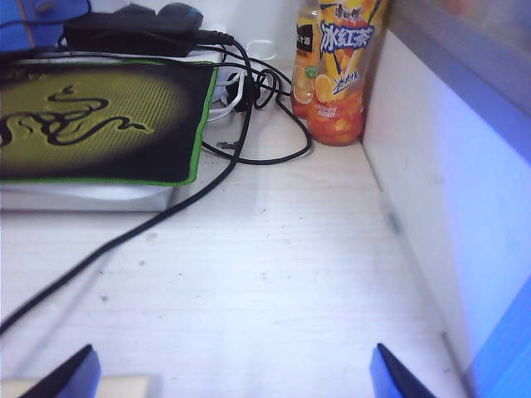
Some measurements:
What would it take, sideways and vertically, for the arm to point at the bottle at 349,22? I need it in cm.
Right 7.8 cm, then up 3.5 cm.
How far forward, along the gripper's axis, is the bottle at 349,22 from the tips of the jaws? I need it in cm.
33.5 cm.
